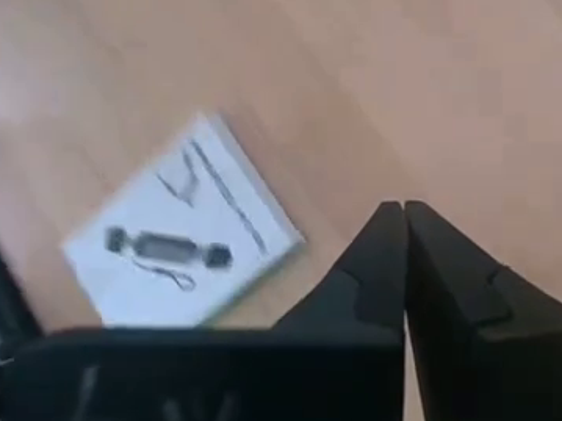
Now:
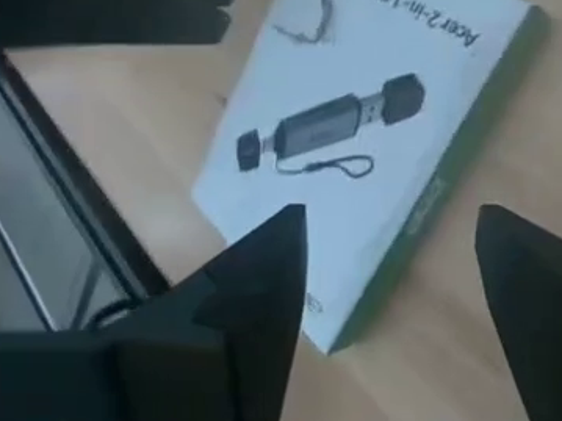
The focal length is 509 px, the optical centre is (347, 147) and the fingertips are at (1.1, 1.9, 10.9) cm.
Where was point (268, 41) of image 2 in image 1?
[149, 178]
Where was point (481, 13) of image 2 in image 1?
[271, 237]
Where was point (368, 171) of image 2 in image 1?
[190, 289]
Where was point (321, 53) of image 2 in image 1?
[182, 208]
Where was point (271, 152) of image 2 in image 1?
[131, 248]
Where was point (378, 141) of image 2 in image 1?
[199, 274]
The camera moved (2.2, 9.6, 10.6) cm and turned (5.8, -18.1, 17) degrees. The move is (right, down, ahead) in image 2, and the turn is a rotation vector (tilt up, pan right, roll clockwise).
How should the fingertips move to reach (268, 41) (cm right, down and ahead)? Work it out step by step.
In image 1: (149, 178)
Lens distortion: small
Without the rotation = (149, 178) rotated by (-5.8, 18.1, -17) degrees = (339, 257)
Parallax in y = 257 - 41 = 216 px
Pixels from centre = 257 - 147 = 110 px
Depth = (focal length · move down - pixels from centre · move ahead) / parallax = (509 · 9.6 - 110 · 10.6) / 216 = (4886.4 - 1166) / 216 = 3720.4 / 216 = 17.2 cm
Right of the camera = (x - centre x) · depth / focal length = (268 - 347) · 17.2 / 509 = -2.7 cm
Down from the camera = (y - centre y) · depth / focal length = (41 - 147) · 17.2 / 509 = -3.6 cm
Offset = (right, down, depth) - fingertips = (-2.7, -3.6, 17.2) - (1.1, 1.9, 10.9) = (-3.8, -5.5, 6.3) cm
Between the fingers? no
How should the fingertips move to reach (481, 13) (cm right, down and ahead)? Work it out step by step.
In image 1: (271, 237)
Lens distortion: small
Without the rotation = (271, 237) rotated by (-5.8, 18.1, -17) degrees = (470, 287)
Parallax in y = 287 - 13 = 274 px
Pixels from centre = 287 - 147 = 140 px
Depth = (focal length · move down - pixels from centre · move ahead) / parallax = (509 · 9.6 - 140 · 10.6) / 274 = (4886.4 - 1484) / 274 = 3402.4 / 274 = 12.4 cm
Right of the camera = (x - centre x) · depth / focal length = (481 - 347) · 12.4 / 509 = 3.3 cm
Down from the camera = (y - centre y) · depth / focal length = (13 - 147) · 12.4 / 509 = -3.3 cm
Offset = (right, down, depth) - fingertips = (3.3, -3.3, 12.4) - (1.1, 1.9, 10.9) = (2.2, -5.2, 1.5) cm
Between the fingers? no
